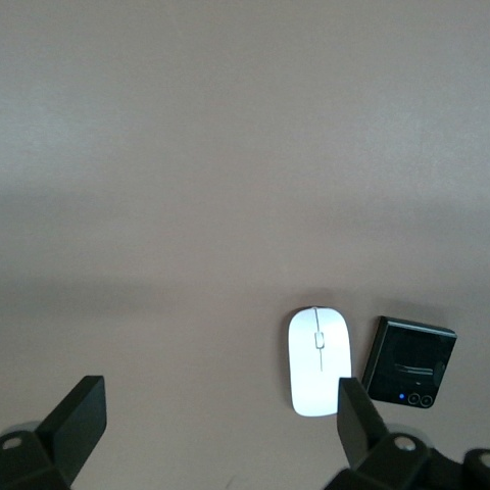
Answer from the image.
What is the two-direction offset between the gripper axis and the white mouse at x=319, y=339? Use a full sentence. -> It's 3.0 inches to the right and 1.5 inches down in the gripper's frame.
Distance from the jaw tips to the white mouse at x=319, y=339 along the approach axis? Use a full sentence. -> For the fingertips to be even with the white mouse at x=319, y=339, the arm must advance 7.7 inches.
